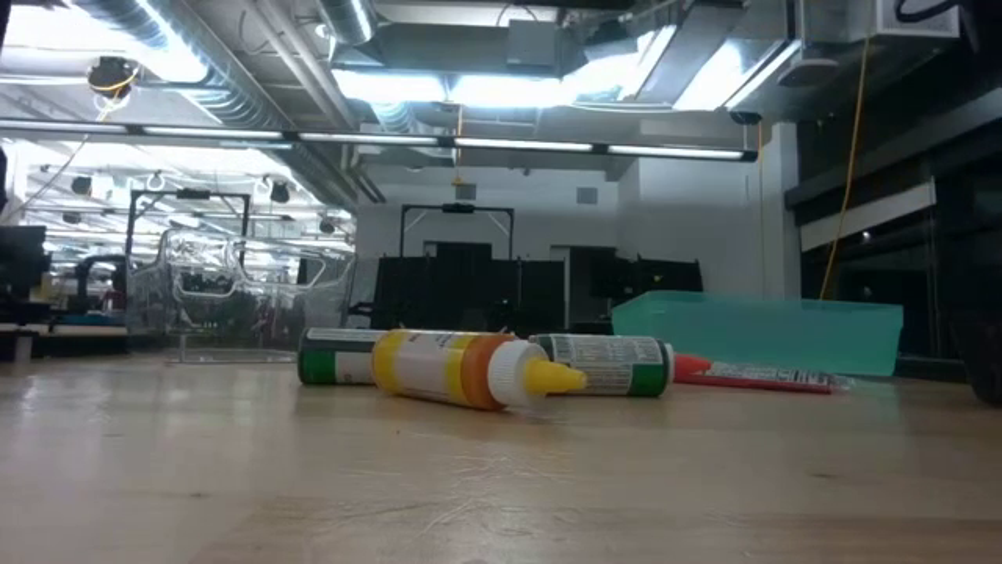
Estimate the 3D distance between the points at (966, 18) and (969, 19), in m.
0.002
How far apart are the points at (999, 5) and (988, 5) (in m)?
0.010
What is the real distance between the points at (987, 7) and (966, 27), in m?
0.018
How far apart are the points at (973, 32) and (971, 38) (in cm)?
0.4
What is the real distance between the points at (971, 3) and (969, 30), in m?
0.019
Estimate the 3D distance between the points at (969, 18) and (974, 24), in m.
0.005
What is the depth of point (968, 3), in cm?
28.2
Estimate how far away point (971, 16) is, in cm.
29.1
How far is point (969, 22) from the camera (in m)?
0.293
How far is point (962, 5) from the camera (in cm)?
29.5
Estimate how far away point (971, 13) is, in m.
0.289
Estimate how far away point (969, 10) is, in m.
0.284
